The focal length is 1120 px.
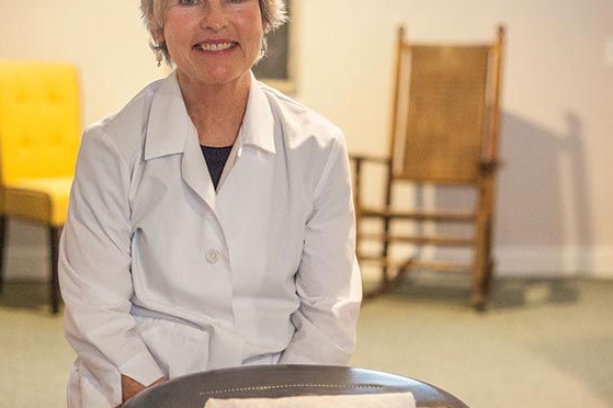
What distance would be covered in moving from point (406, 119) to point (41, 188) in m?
1.62

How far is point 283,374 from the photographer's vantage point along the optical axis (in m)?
1.28

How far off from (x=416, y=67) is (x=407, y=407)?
3.82 meters

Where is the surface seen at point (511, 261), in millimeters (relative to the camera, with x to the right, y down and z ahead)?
(969, 272, 5326)

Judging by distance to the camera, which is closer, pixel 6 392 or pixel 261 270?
pixel 261 270

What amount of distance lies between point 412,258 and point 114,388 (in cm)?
364

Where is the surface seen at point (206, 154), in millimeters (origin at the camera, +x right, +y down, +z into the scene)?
(-150, -75, 1679)

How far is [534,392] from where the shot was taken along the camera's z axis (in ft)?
11.0

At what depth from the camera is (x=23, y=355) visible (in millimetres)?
3629

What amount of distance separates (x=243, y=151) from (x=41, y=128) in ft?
10.4

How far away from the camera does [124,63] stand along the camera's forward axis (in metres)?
4.96

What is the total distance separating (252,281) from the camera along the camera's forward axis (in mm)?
1627

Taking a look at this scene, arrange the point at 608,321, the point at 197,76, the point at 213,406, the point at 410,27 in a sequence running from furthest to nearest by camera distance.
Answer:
the point at 410,27 → the point at 608,321 → the point at 197,76 → the point at 213,406

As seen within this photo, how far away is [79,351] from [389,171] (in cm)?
335

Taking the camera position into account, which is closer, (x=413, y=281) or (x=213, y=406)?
(x=213, y=406)

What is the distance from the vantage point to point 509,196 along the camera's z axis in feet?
17.4

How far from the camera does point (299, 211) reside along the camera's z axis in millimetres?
1662

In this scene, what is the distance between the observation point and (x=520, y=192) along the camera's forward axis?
208 inches

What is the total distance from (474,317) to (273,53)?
1.53 meters

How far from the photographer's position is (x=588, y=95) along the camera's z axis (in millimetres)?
5297

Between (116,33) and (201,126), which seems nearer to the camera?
(201,126)

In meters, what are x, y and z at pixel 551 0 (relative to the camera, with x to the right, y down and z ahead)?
(1.13, -0.94, 5.22)

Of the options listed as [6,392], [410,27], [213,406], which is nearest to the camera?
[213,406]
